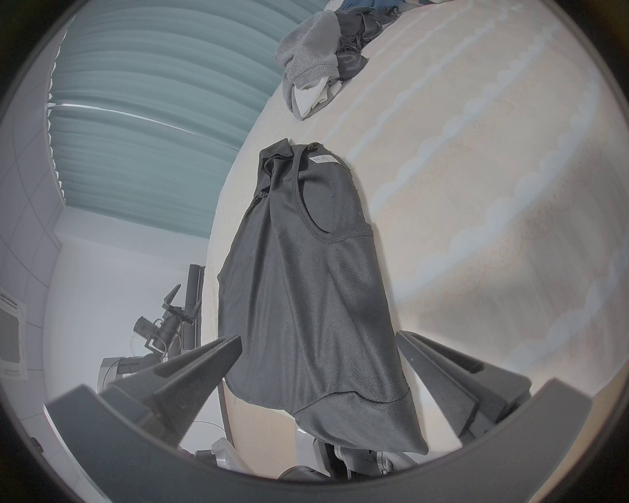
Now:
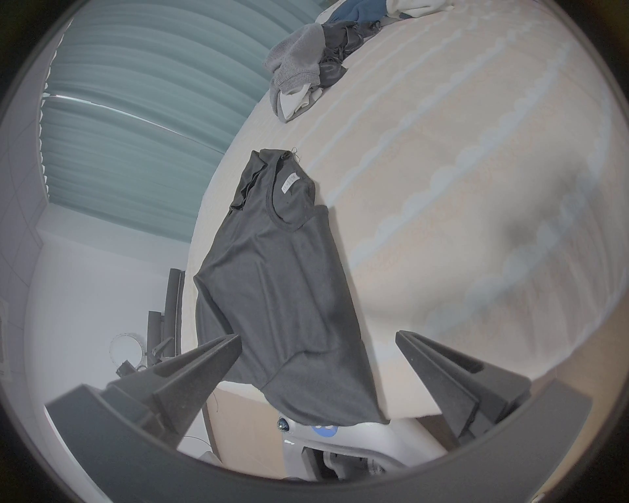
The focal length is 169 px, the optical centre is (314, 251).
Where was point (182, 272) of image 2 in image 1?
[201, 268]
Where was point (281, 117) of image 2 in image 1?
[297, 114]
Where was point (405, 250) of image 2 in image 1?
[451, 297]
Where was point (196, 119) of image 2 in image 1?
[209, 117]
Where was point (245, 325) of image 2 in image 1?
[267, 342]
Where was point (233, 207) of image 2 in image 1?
[250, 213]
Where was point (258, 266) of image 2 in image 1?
[279, 283]
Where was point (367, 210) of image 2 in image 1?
[408, 240]
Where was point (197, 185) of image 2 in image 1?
[213, 183]
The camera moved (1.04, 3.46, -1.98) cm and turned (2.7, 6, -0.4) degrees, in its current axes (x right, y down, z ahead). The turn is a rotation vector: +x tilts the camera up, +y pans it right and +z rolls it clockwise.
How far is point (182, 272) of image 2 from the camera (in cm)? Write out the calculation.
In image 1: (201, 268)
Lens distortion: too large to triangulate
Depth ≈ 204.4 cm
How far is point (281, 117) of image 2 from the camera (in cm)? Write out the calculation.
In image 1: (297, 114)
Lens distortion: too large to triangulate
Depth ≈ 33.0 cm
